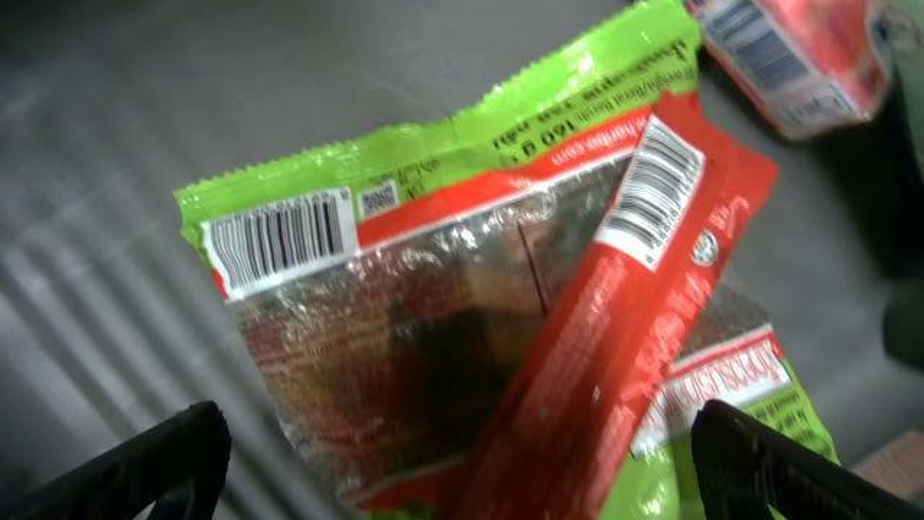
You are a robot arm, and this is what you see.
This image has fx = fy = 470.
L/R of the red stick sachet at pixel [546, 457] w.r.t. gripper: right
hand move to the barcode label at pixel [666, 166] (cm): right by 4.6, then up by 4.5, then forward by 3.2
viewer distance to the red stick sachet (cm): 9.5
